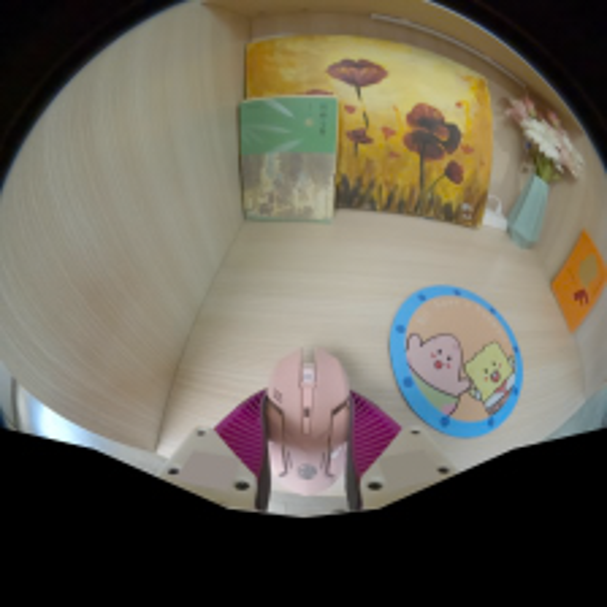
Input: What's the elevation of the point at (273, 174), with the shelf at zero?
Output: ~89 mm
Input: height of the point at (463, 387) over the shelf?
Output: ~0 mm
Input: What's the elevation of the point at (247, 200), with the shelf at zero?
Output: ~42 mm
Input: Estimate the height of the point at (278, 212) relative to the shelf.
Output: ~18 mm
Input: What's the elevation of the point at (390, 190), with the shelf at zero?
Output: ~52 mm
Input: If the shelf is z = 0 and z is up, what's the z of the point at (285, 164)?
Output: ~105 mm
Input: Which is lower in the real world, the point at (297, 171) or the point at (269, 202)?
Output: the point at (269, 202)
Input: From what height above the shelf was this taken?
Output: ~233 mm
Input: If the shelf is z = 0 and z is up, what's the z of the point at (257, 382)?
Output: ~0 mm
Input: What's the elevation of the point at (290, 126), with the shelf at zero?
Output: ~174 mm
